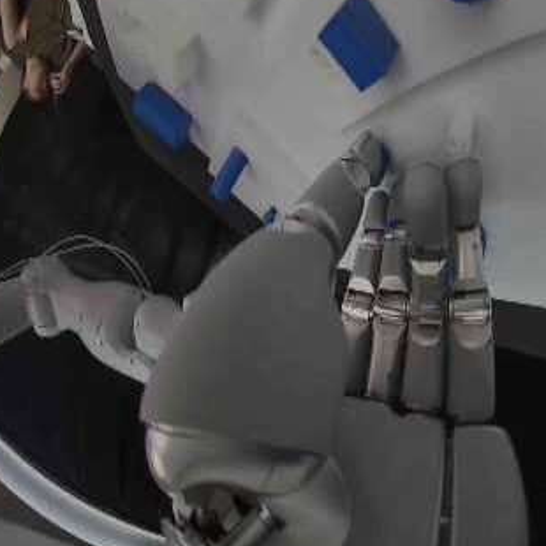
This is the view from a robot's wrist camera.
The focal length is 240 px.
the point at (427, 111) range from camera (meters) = 0.078
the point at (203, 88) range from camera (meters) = 0.167
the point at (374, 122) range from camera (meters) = 0.103
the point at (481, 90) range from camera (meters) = 0.054
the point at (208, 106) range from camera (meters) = 0.184
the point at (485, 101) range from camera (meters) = 0.056
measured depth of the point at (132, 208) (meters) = 0.871
